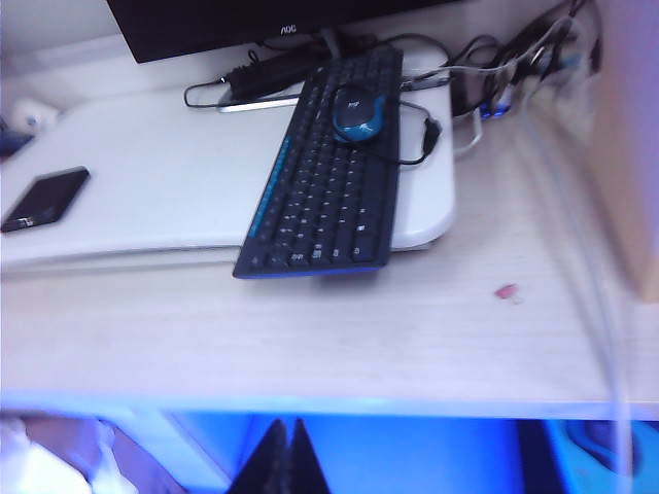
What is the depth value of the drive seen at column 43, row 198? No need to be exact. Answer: 0.63 metres.
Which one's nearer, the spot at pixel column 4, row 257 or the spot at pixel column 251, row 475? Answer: The spot at pixel column 251, row 475.
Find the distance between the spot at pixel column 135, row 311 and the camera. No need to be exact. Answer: 0.52 metres.
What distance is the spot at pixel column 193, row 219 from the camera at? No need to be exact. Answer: 0.53 metres.
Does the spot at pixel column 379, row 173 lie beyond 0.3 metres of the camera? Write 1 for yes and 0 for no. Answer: 1
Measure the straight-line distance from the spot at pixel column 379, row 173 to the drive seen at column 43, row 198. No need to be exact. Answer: 0.46 metres.
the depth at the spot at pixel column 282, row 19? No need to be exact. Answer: 0.68 metres.
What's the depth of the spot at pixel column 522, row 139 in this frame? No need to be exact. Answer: 0.60 metres.
